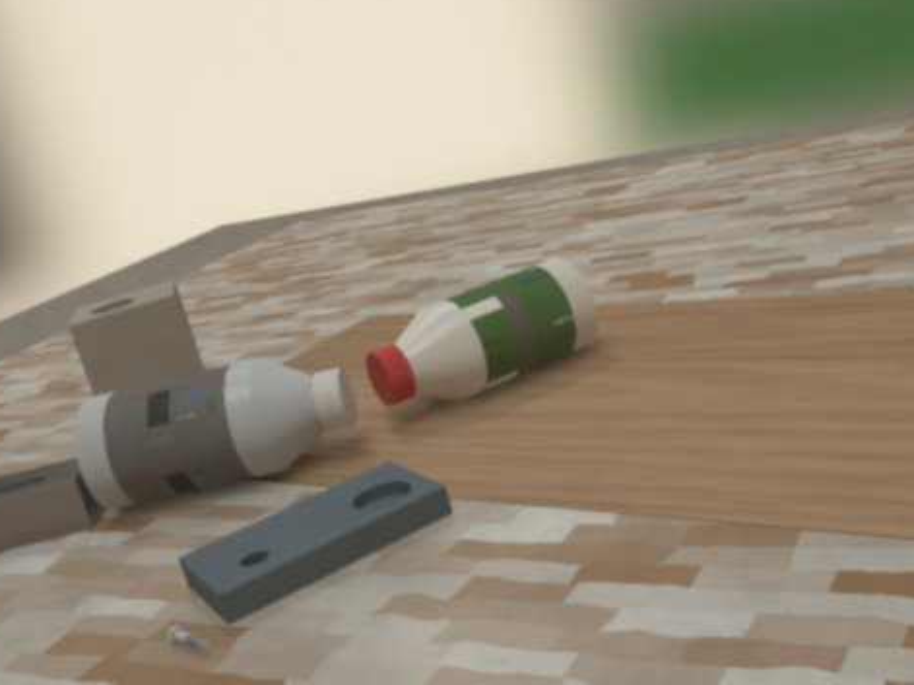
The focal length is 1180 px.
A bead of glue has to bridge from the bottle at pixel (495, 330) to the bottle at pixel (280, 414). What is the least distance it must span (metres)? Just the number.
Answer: 0.016
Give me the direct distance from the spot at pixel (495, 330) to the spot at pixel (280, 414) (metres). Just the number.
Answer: 0.120
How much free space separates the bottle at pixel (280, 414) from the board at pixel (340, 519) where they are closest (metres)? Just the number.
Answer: 0.051
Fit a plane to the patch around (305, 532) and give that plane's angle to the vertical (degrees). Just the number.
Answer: 90
